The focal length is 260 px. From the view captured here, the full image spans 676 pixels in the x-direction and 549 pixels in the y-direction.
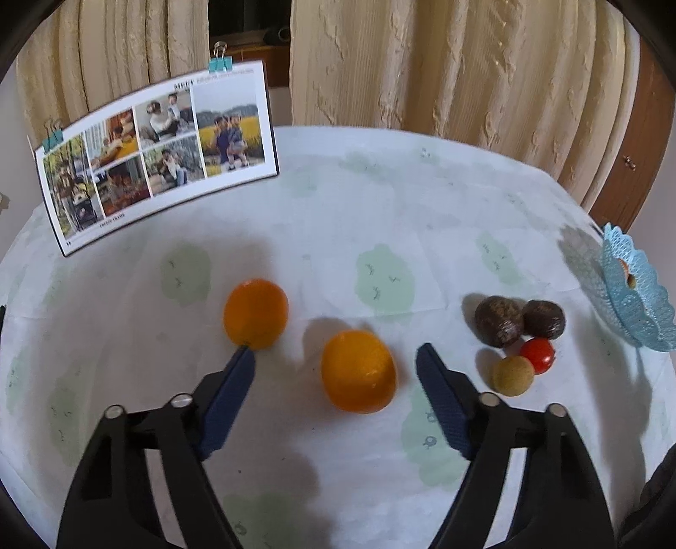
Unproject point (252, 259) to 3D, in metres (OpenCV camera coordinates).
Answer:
(-0.064, -0.015, 0.193)

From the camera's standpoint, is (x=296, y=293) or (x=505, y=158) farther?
(x=505, y=158)

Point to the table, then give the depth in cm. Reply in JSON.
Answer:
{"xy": [380, 202], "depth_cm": 25.1}

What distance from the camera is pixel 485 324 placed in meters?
0.15

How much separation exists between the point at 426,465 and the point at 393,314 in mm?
98

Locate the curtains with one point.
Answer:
(464, 68)

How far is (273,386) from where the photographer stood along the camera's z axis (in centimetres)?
13.3

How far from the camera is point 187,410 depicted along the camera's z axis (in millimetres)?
64

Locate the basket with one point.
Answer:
[637, 295]

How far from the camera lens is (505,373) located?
125mm

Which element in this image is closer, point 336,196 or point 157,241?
point 157,241

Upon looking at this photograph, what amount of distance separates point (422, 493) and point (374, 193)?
26.2 centimetres

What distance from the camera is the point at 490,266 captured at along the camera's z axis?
0.20 meters

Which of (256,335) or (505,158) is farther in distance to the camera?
(505,158)

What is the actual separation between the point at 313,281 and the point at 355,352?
3.05 inches

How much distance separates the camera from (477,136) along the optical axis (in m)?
0.53

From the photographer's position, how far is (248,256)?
0.637 feet

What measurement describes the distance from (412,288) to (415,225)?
7.6cm

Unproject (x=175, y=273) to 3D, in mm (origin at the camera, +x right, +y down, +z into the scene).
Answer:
(-127, -5, 179)

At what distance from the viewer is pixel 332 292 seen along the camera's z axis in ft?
0.58
